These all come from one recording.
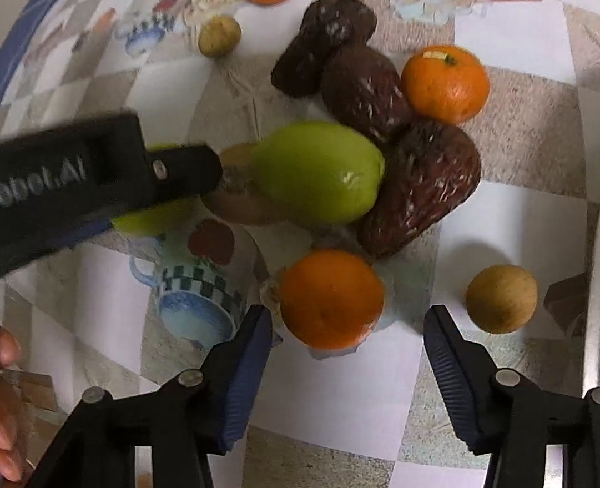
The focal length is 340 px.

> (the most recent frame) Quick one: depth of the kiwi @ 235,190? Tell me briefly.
It's 15.8 centimeters away.
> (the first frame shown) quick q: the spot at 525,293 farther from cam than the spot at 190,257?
No.
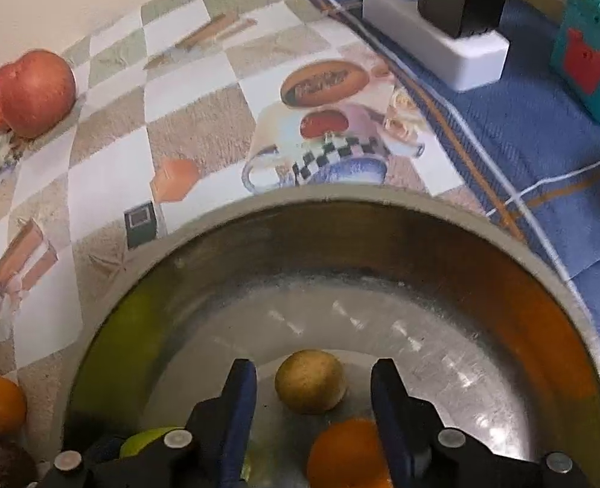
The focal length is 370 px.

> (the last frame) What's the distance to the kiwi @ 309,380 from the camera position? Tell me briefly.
Roughly 12.8 centimeters from the viewpoint.
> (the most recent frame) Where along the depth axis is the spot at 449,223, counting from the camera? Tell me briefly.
Maybe 13.5 centimeters.
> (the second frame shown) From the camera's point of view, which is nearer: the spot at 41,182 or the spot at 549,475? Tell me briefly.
The spot at 549,475, I think.
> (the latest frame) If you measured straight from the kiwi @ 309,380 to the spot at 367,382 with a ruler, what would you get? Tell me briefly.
About 2.9 centimeters apart.
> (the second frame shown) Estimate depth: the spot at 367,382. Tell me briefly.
The spot at 367,382 sits about 14.3 centimeters away.
